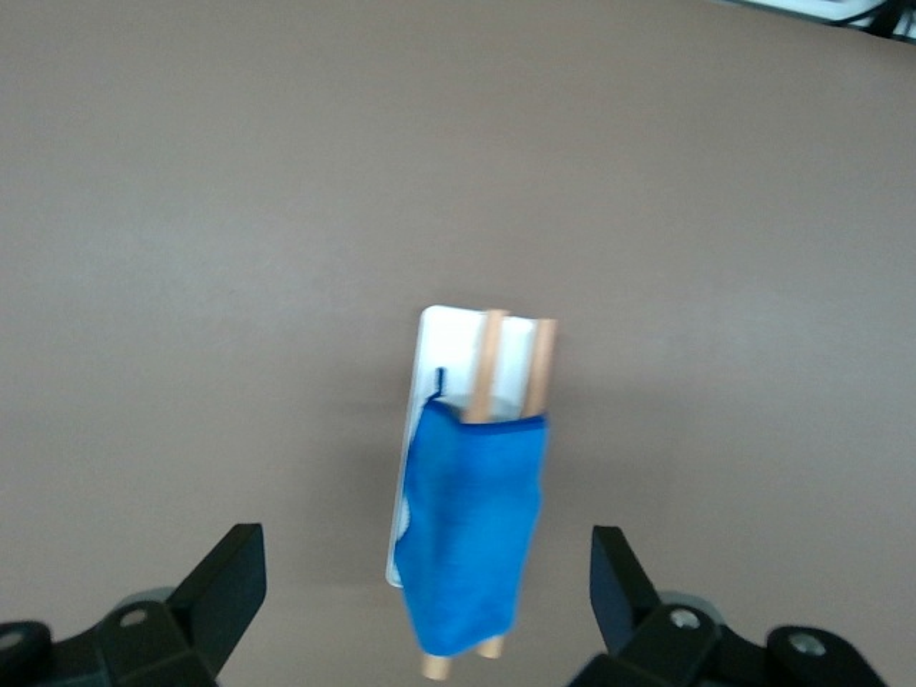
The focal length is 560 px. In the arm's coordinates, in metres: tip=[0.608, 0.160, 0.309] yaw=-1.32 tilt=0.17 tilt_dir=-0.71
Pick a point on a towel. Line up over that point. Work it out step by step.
Towel: at (473, 533)
Spot straight below the gripper: (400, 426)
Offset right in the image ≈ 0.042 m
Offset up in the image ≈ -0.053 m
Image right, in the arm's axes = (cos(yaw), sin(yaw)) = (cos(-1.32), sin(-1.32)) = (0.248, -0.969)
Image up, in the arm's axes = (-sin(yaw), cos(yaw)) = (0.969, 0.248)
Move = offset right × image right + offset up × image up = 0.042 × (0.248, -0.969) + (-0.053) × (0.969, 0.248) = (-0.041, -0.054) m
Goal = tip + move = (0.608, 0.160) + (-0.041, -0.054) = (0.567, 0.106) m
Length of the move = √((-0.041)² + (-0.054)²) = 0.068 m
Lined up before moving (within 0.02 m)? 0.068 ≥ 0.02, so no
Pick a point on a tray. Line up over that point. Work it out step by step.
Tray: at (448, 344)
Spot straight below the gripper: (400, 426)
Offset right in the image ≈ 0.043 m
Offset up in the image ≈ 0.070 m
Image right, in the arm's axes = (cos(yaw), sin(yaw)) = (cos(-1.32), sin(-1.32)) = (0.248, -0.969)
Image up, in the arm's axes = (-sin(yaw), cos(yaw)) = (0.969, 0.248)
Move = offset right × image right + offset up × image up = 0.043 × (0.248, -0.969) + 0.070 × (0.969, 0.248) = (0.078, -0.024) m
Goal = tip + move = (0.608, 0.160) + (0.078, -0.024) = (0.686, 0.136) m
Length of the move = √(0.078² + (-0.024)²) = 0.082 m
Lined up before moving (within 0.02 m)? 0.082 ≥ 0.02, so no
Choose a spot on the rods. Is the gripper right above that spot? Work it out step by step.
Rods: at (541, 369)
Spot straight below the gripper: (400, 426)
Offset right in the image ≈ 0.094 m
Offset up in the image ≈ 0.049 m
Image right, in the arm's axes = (cos(yaw), sin(yaw)) = (cos(-1.32), sin(-1.32)) = (0.248, -0.969)
Image up, in the arm's axes = (-sin(yaw), cos(yaw)) = (0.969, 0.248)
Move = offset right × image right + offset up × image up = 0.094 × (0.248, -0.969) + 0.049 × (0.969, 0.248) = (0.071, -0.079) m
Goal = tip + move = (0.608, 0.160) + (0.071, -0.079) = (0.679, 0.081) m
Length of the move = √(0.071² + (-0.079)²) = 0.106 m
Lined up (within 0.02 m)? 0.106 ≥ 0.02, so no
